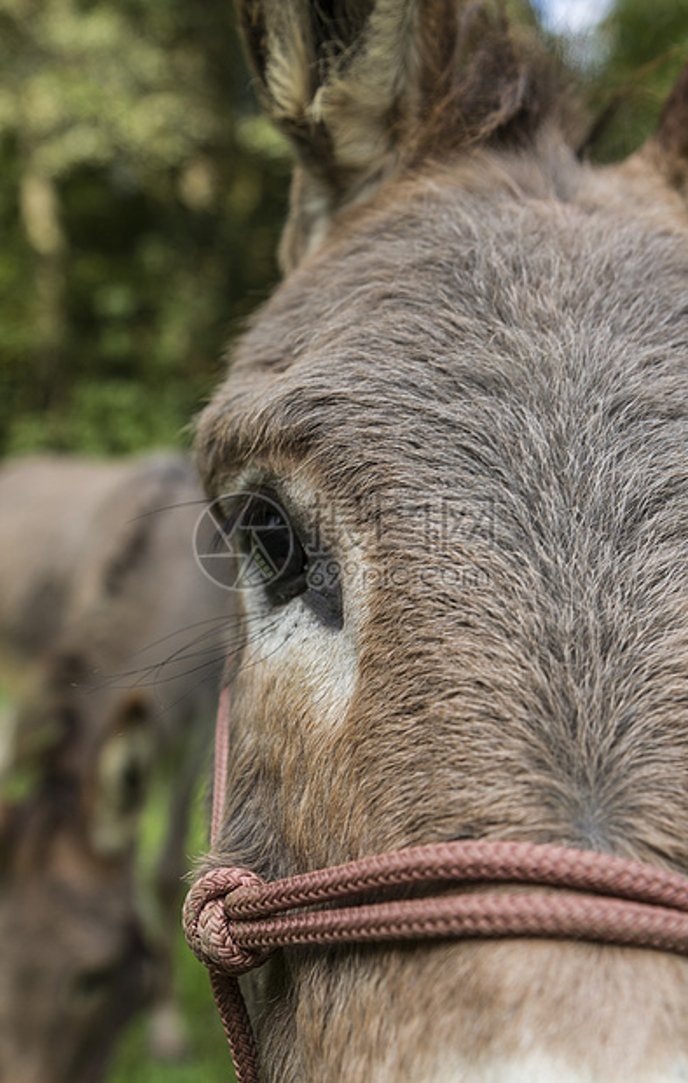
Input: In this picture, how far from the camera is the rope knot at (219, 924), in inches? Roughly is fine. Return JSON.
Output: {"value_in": 16}
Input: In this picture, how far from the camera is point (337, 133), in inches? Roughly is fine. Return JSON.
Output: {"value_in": 21}
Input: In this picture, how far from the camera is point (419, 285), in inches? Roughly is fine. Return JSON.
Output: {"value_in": 18}
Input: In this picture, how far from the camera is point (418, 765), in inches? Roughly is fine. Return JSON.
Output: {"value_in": 15}
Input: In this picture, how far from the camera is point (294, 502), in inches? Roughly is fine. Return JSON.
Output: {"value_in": 17}
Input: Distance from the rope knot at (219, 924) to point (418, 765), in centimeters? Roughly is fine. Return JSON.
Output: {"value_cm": 9}
